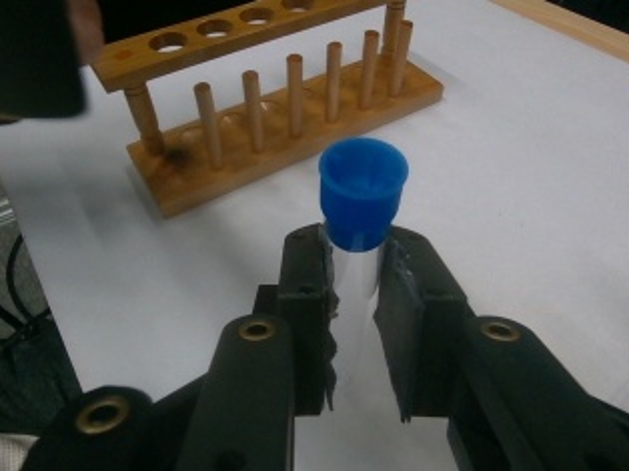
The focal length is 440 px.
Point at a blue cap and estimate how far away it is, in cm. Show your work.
Position in the image: (361, 163)
Opposite edges: (321, 195), (399, 195)
Size in pixels = 399 - 321 = 78 px
Actual size: about 1.2 cm
Depth = focal length * actual size / size in pixels = 440 * 1.2 / 78 = 6.8 cm
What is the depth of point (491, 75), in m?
0.384
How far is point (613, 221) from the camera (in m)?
0.277
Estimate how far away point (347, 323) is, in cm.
9.2
